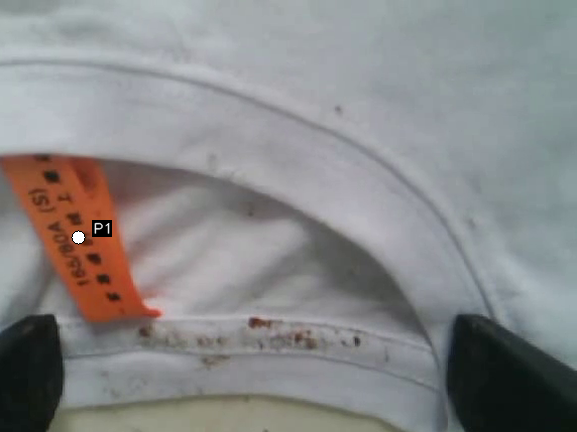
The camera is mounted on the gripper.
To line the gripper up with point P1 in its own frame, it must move 1.2 inches up.
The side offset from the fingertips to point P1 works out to 1.5 inches left.
